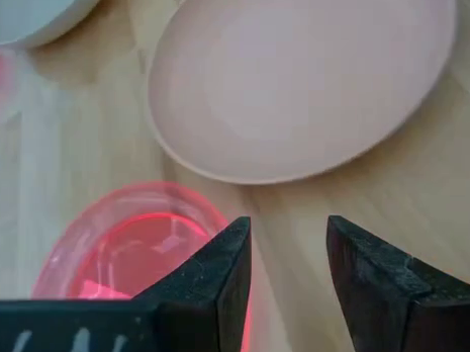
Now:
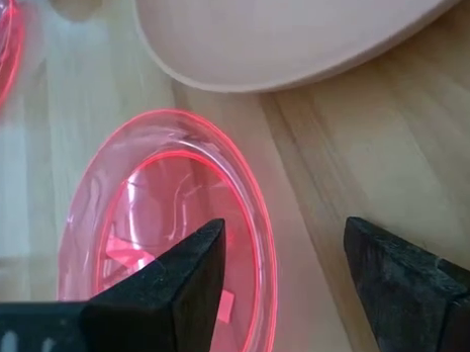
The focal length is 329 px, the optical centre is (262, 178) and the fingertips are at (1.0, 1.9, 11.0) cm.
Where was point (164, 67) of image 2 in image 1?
[168, 150]
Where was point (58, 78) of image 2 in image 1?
[36, 133]
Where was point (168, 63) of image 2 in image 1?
[173, 148]
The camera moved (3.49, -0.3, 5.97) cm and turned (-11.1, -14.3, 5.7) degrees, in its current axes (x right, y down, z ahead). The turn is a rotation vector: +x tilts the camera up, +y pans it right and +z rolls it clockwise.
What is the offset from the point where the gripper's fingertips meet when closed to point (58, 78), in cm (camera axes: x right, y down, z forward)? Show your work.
In image 1: (36, 133)
Lens distortion: small
With the camera's turn undone = (36, 133) rotated by (11.1, 14.3, -5.7) degrees = (129, 93)
Shift in x = 129 - 58 = 71 px
Pixels from centre = 129 - 262 = -133 px
Depth = (focal length * move right - pixels from centre * move ahead) / shift = (329 * 3.49 - (-133) * 5.97) / 71 = (1148.21 - (-794.01)) / 71 = 1942.22 / 71 = 27.4 cm
Right of the camera: about -17.3 cm
Down from the camera: about -8.4 cm
Offset = (right, down, depth) - fingertips = (-17.3, -8.4, 27.4) - (1.0, 1.9, 11.0) = (-18.3, -10.3, 16.4) cm
Is that point where the fingertips would close? no
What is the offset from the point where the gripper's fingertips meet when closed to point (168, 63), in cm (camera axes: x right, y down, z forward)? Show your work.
In image 1: (173, 148)
Lens distortion: small
With the camera's turn undone = (173, 148) rotated by (11.1, 14.3, -5.7) degrees = (250, 89)
Shift in x = 250 - 168 = 82 px
Pixels from centre = 250 - 262 = -12 px
Depth = (focal length * move right - pixels from centre * move ahead) / shift = (329 * 3.49 - (-12) * 5.97) / 82 = (1148.21 - (-71.64)) / 82 = 1219.85 / 82 = 14.9 cm
Right of the camera = (x - centre x) * depth / focal length = (168 - 262) * 14.9 / 329 = -4.3 cm
Down from the camera = (y - centre y) * depth / focal length = (63 - 178) * 14.9 / 329 = -5.2 cm
Offset = (right, down, depth) - fingertips = (-4.3, -5.2, 14.9) - (1.0, 1.9, 11.0) = (-5.3, -7.1, 3.9) cm
Is that point where the fingertips would close? no
